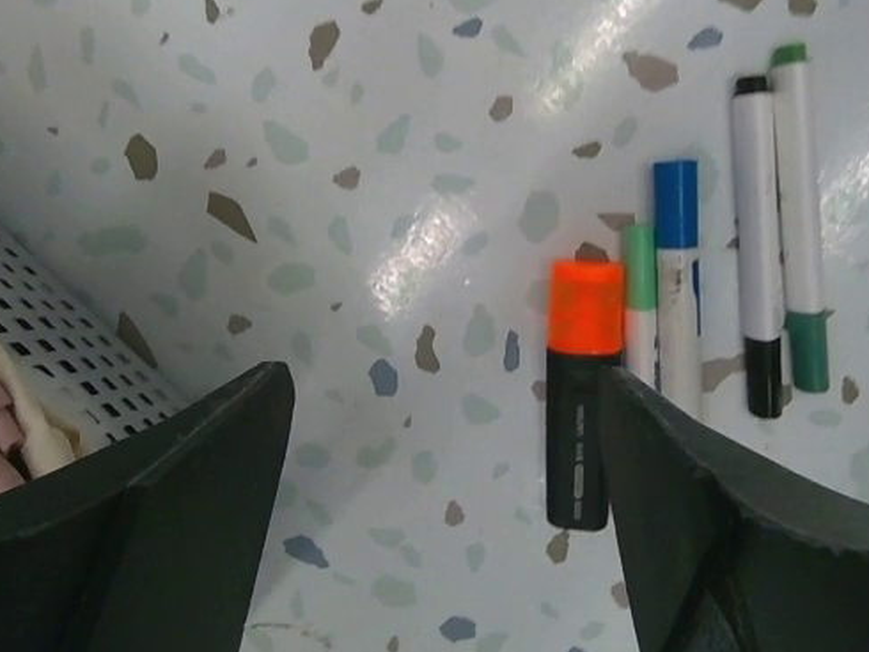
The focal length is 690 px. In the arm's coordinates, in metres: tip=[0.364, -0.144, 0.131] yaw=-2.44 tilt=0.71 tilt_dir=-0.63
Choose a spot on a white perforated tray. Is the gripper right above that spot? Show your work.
White perforated tray: pixel (27, 307)
Where the gripper would land: (519, 275)
Offset right in the picture: about -0.174 m
Offset up in the picture: about -0.010 m
Picture right, in the arm's axes = (cos(yaw), sin(yaw)) = (cos(-2.44), sin(-2.44)) = (-0.764, -0.645)
Picture up, in the arm's axes = (-sin(yaw), cos(yaw)) = (0.645, -0.764)
Move = offset right * picture right + offset up * picture up = -0.174 * (-0.764, -0.645) + (-0.010) * (0.645, -0.764) = (0.126, 0.120) m
Target = tip + move = (0.364, -0.144) + (0.126, 0.120) = (0.490, -0.024) m
Length of the move = sqrt(0.126^2 + 0.120^2) = 0.174 m
Lined up (within 0.02 m)? 0.174 >= 0.02, so no
